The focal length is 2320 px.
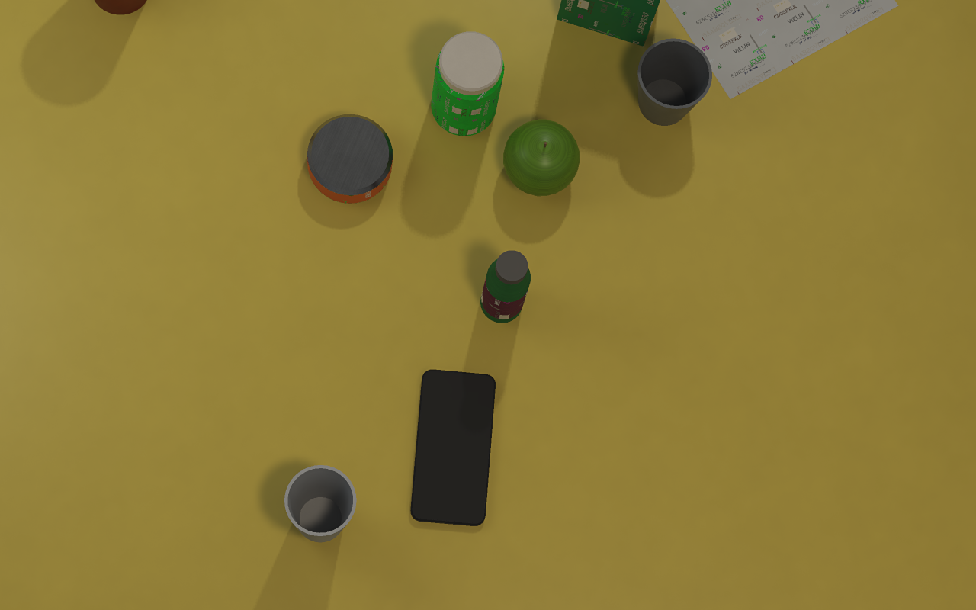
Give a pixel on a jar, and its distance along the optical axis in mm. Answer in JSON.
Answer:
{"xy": [467, 83], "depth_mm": 2225}

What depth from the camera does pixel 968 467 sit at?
2296 mm

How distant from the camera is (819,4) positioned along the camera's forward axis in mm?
2415

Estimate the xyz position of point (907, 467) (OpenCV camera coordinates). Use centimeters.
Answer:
(41.5, 16.0, 229.2)

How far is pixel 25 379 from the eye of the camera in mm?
2254

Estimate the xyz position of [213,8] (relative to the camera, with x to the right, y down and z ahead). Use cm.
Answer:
(-28.0, -30.2, 236.7)

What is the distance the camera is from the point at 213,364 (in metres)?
2.27

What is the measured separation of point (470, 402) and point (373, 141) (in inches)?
10.92

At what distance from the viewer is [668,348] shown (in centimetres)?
230.7

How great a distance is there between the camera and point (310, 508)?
7.336 ft

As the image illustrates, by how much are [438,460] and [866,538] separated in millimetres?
426

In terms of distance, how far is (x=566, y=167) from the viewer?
2286 mm

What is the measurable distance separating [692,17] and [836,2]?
0.15m

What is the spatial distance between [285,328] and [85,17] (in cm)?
38.5

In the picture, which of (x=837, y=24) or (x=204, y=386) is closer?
(x=204, y=386)

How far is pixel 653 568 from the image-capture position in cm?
224.8
